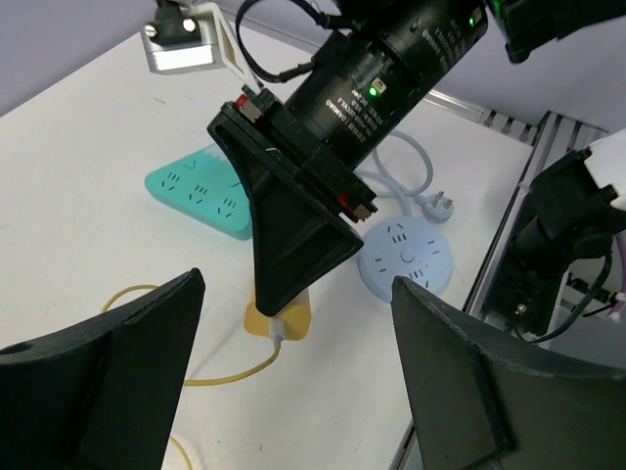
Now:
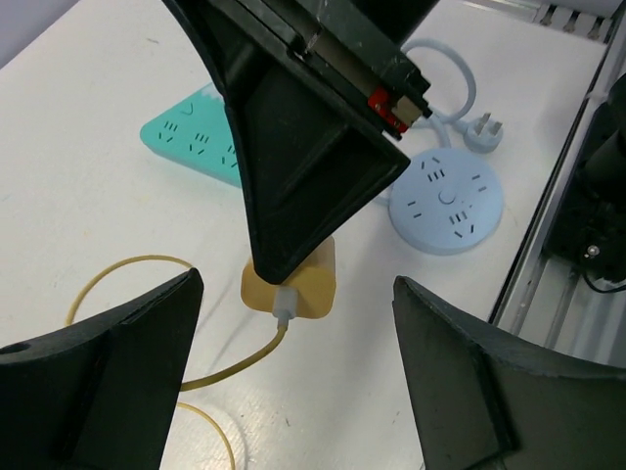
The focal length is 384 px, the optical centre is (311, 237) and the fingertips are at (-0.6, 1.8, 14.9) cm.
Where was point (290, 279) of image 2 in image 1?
[280, 313]
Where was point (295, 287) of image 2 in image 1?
[283, 319]
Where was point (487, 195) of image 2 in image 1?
[440, 257]
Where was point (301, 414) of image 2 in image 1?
[274, 441]
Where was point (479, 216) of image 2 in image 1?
[433, 275]
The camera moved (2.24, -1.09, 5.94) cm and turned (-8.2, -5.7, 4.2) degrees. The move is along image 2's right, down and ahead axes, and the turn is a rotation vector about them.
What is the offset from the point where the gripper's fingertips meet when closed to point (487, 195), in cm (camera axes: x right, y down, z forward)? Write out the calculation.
Same point in image 1: (440, 257)
Lens distortion: small
With the camera's turn undone = (440, 257) rotated by (8.2, 5.7, -4.2) degrees = (484, 190)
Shift in y = 190 - 195 = -5 px, too small to triangulate
Depth by eye ≈ 35.2 cm
Right of the camera ≈ 16.3 cm
Down from the camera ≈ -3.9 cm
Offset = (right, down, depth) - fingertips = (16.3, -3.9, 35.2) - (-0.6, 1.8, 14.9) = (16.9, -5.7, 20.3) cm
If I closed now, would that point be between the fingertips? no
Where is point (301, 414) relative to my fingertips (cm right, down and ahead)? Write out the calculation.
Same point in image 1: (274, 441)
Lens distortion: small
With the camera's turn undone = (274, 441) rotated by (8.2, 5.7, -4.2) degrees = (326, 375)
Shift in y = 375 - 414 = -39 px
Pixels from centre = 375 - 237 = 138 px
Depth = (focal length * move down - pixels from centre * move ahead) / shift = (384 * (-1.09) - 138 * 5.94) / (-39) = (-418.56 - 819.72) / (-39) = -1238.28 / (-39) = 31.8 cm
Right of the camera = (x - centre x) * depth / focal length = (301 - 311) * 31.8 / 384 = -0.8 cm
Down from the camera = (y - centre y) * depth / focal length = (414 - 237) * 31.8 / 384 = 14.7 cm
Offset = (right, down, depth) - fingertips = (-0.8, 14.7, 31.8) - (-0.6, 1.8, 14.9) = (-0.2, 12.9, 16.9) cm
If I closed now, would that point be between the fingertips? no
